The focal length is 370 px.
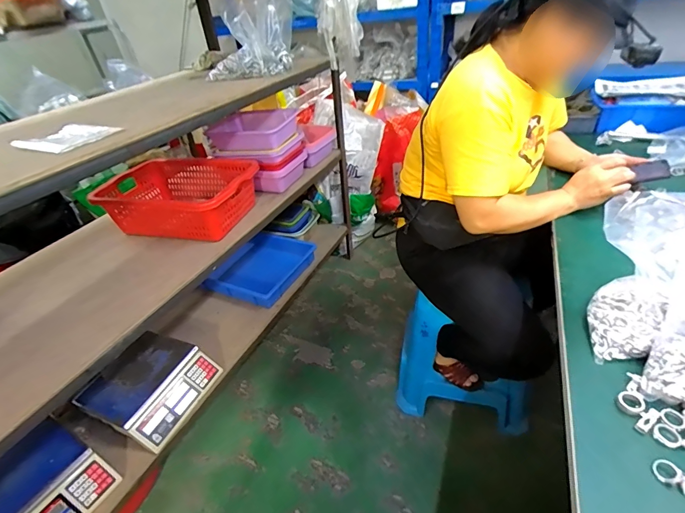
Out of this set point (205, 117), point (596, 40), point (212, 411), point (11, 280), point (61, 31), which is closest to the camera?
point (596, 40)

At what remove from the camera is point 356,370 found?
1382 mm

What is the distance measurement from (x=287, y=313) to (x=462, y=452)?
2.843 ft

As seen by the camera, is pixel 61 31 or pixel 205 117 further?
pixel 61 31

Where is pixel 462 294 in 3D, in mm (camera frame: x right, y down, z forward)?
(275, 87, 841)

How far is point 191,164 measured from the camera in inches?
50.49

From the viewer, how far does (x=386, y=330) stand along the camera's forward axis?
1533 mm

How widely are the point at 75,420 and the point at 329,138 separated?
1257 mm

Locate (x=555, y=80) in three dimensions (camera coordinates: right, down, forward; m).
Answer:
(0.443, -0.367, 0.760)

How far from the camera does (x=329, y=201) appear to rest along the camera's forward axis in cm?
177.4

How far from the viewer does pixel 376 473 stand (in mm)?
1045

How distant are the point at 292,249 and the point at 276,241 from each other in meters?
0.08

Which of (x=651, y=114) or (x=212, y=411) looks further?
(x=212, y=411)

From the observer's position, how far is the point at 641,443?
40.3 centimetres

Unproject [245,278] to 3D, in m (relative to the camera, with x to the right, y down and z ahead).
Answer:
(-0.419, 0.096, 1.582)

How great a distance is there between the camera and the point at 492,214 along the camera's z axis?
737 millimetres

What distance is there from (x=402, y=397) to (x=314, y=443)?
0.32 meters

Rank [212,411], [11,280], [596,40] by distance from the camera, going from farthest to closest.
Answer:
1. [212,411]
2. [11,280]
3. [596,40]

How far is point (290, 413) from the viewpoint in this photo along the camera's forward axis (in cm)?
125.1

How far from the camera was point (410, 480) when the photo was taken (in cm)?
104.1

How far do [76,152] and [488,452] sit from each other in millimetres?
1304

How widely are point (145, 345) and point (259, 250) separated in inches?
24.14

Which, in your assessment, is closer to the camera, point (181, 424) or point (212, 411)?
point (181, 424)
